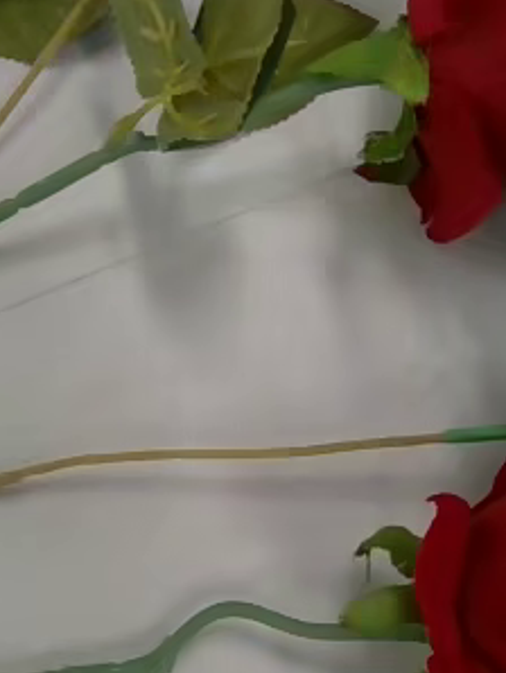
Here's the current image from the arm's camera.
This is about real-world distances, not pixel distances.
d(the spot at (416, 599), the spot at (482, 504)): 4.4 centimetres
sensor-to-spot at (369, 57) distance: 24.7 centimetres
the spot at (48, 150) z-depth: 29.2 centimetres
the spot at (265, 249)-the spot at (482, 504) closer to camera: The spot at (482, 504)
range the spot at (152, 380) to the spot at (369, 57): 10.8 centimetres
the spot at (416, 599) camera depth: 18.7 centimetres
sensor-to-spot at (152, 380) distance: 26.3 centimetres
